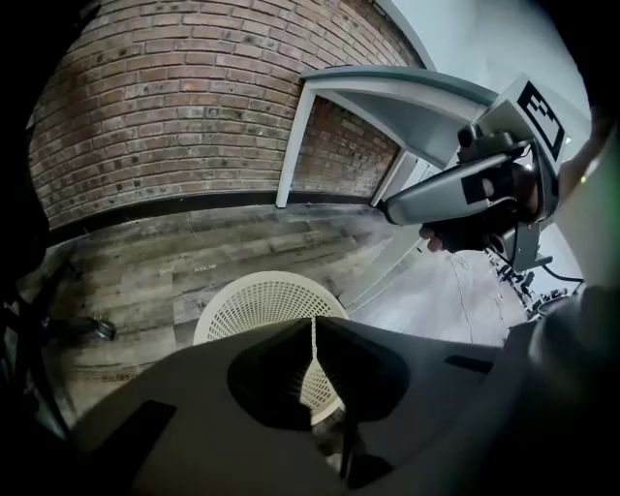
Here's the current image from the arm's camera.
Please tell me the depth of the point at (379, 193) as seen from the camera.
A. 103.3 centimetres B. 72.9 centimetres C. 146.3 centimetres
C.

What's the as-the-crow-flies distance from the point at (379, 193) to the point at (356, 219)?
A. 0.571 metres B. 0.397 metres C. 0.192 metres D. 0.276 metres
A.

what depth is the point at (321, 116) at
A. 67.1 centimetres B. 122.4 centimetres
A.

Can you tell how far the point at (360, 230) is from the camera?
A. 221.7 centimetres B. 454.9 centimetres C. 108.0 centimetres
C.

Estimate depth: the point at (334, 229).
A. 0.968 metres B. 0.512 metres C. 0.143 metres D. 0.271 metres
A.

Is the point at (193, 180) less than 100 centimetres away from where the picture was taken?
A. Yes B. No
A.

